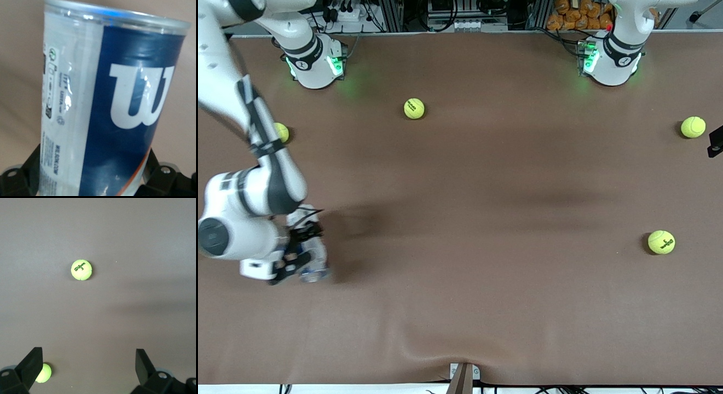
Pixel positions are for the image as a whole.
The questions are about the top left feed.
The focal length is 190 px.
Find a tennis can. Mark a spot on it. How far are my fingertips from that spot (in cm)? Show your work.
Where the fingertips would meet: pixel (94, 148), depth ~ 16.4 cm
Tennis can: pixel (110, 103), depth ~ 8.6 cm
Ahead = object depth - fingertip depth = 8.6 - 16.4 = -7.8 cm
Right of the fingertips ~ 1.3 cm
Down from the fingertips ~ -4.9 cm
Straight-line distance = sqrt(ahead**2 + right**2 + down**2) = sqrt((-7.8)**2 + 1.3**2 + (-4.9)**2) = 9.3 cm
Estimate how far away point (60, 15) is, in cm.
8.0
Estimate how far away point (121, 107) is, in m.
0.087
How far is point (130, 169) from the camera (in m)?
0.106
